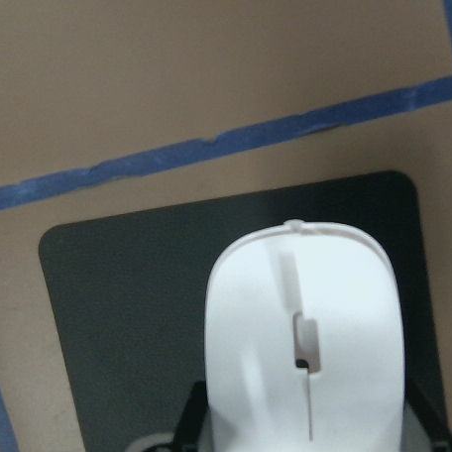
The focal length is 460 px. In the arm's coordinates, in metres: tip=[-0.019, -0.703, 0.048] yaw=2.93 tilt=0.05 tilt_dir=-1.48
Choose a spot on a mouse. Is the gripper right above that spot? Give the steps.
Mouse: pixel (303, 342)
Going straight down, the gripper lands at: (304, 406)
Error right in the image ≈ -0.001 m
Error up in the image ≈ 0.029 m
Image right, in the arm's axes = (cos(yaw), sin(yaw)) = (cos(2.93), sin(2.93)) = (-0.978, 0.210)
Image up, in the arm's axes = (-sin(yaw), cos(yaw)) = (-0.210, -0.978)
Move = error right × image right + error up × image up = -0.001 × (-0.978, 0.210) + 0.029 × (-0.210, -0.978) = (-0.005, -0.029) m
Goal = tip + move = (-0.019, -0.703) + (-0.005, -0.029) = (-0.024, -0.732) m
Length of the move = √((-0.005)² + (-0.029)²) = 0.029 m
Lined up (within 0.02 m)? 0.029 ≥ 0.02, so no
